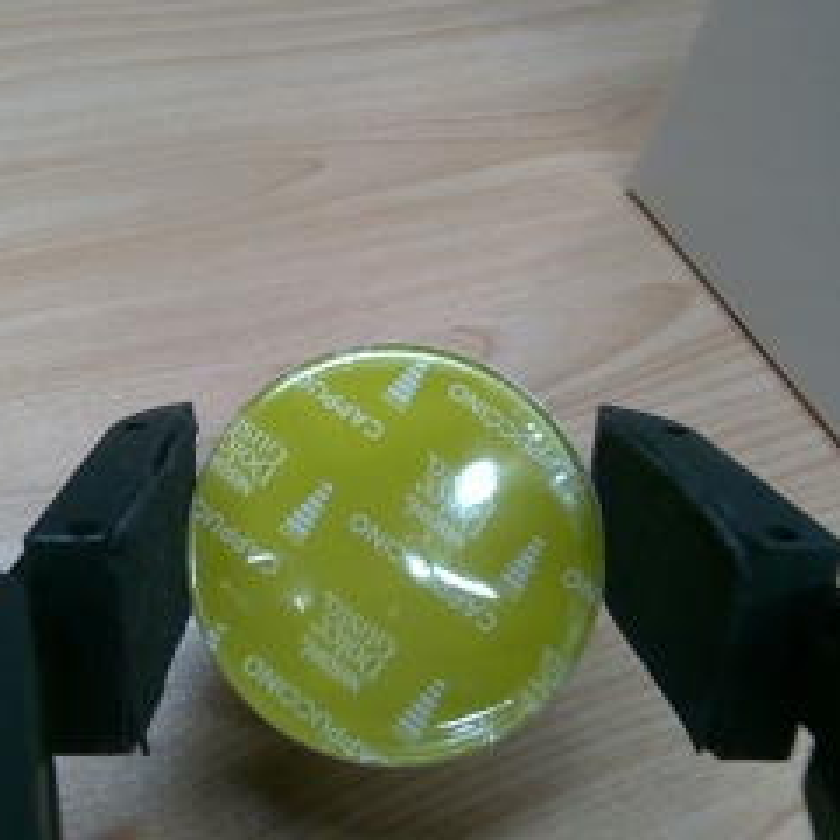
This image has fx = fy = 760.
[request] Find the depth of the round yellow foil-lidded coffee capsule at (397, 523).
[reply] Roughly 0.084 meters from the viewpoint.
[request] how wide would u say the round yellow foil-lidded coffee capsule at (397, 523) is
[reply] 0.046 meters wide.
